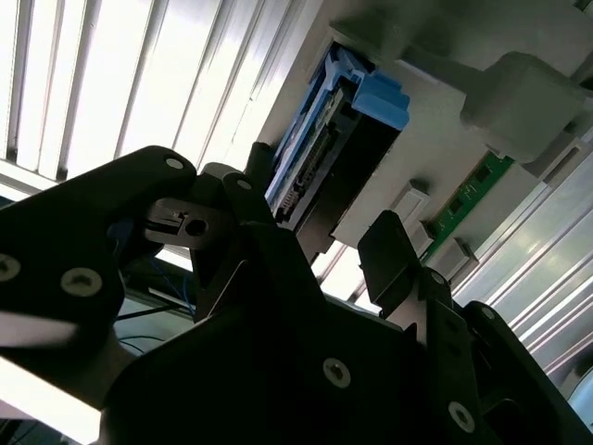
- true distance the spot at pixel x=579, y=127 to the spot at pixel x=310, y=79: 0.193 m
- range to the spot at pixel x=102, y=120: 0.274 m
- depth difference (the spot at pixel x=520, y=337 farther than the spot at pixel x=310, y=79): 0.128 m
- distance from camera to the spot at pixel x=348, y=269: 0.336 m
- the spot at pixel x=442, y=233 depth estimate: 0.279 m
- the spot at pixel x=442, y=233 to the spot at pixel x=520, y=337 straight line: 0.185 m
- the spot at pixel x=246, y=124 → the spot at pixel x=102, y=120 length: 0.109 m
